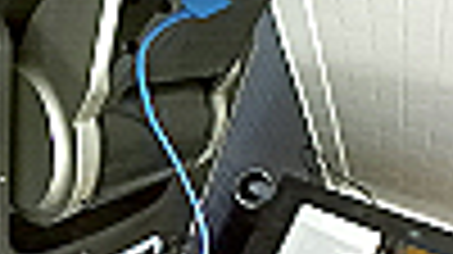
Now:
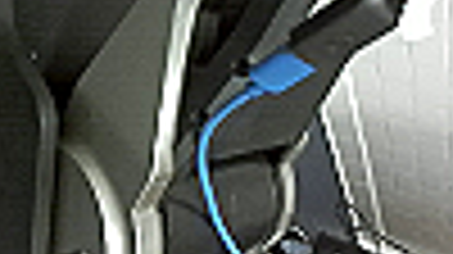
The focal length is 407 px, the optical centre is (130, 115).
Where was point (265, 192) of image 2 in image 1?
[195, 111]
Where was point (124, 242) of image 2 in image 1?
[68, 145]
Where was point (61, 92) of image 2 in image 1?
[17, 27]
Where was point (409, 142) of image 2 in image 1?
[370, 89]
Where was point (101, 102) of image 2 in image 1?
[47, 29]
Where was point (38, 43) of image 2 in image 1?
out of view
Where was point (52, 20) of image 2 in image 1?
out of view
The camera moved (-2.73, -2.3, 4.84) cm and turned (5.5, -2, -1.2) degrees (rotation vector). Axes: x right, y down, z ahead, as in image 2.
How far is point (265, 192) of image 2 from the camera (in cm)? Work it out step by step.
Same point in image 1: (195, 111)
Lens distortion: small
With the camera's turn undone = (195, 111) rotated by (-5.5, 2, 1.2) degrees = (210, 152)
Disparity in x = 210 - 265 = -55 px
Pixels from centre = 210 - 130 = 80 px
Depth = (focal length × move right - pixels from centre × move ahead) / disparity = (407 × (-2.73) - 80 × 4.84) / (-55) = (-1111.11 - 387.2) / (-55) = -1498.31 / (-55) = 27.2 cm
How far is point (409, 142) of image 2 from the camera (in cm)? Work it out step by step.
Same point in image 1: (370, 89)
Lens distortion: small
With the camera's turn undone = (370, 89) rotated by (-5.5, 2, 1.2) degrees = (389, 133)
Disparity in x = 389 - 409 = -20 px
Pixels from centre = 389 - 130 = 259 px
Depth = (focal length × move right - pixels from centre × move ahead) / disparity = (407 × (-2.73) - 259 × 4.84) / (-20) = (-1111.11 - 1253.56) / (-20) = -2364.67 / (-20) = 118.2 cm
